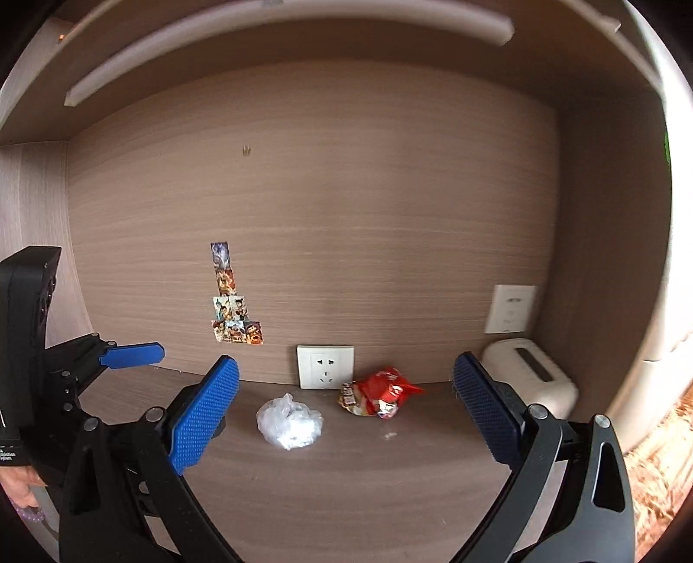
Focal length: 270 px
Q1. Report the point-to-point distance between the spot at pixel [444, 408] and the desk near [346, 484]. [mm]
A1. Approximately 201 mm.

Q2. please estimate depth for the spot at pixel [297, 175]
[mm]
A2. I'd say 315 mm.

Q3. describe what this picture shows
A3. A wide-angle view of a wood-grain nook with a few small items along the back, seen between the jaws of a gripper.

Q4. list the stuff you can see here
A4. A crumpled clear plastic bag, a red wrapper, a wall socket, another wall plate, some small picture stickers, a whitish box with a dark slot, and black gripper parts.

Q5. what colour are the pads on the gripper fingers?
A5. The gripper finger pads are blue.

Q6. Is the distance from the camera to the desk near [346, 484] greater than the distance to the spot at pixel [243, 202]? Write 1 for yes and 0 for no.
A6. 0

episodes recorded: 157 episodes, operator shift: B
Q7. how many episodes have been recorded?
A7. 157 episodes

Q8. How much farther from the camera is the spot at pixel [444, 408] than the spot at pixel [191, 199], in mm?
A8. Something like 54 mm.

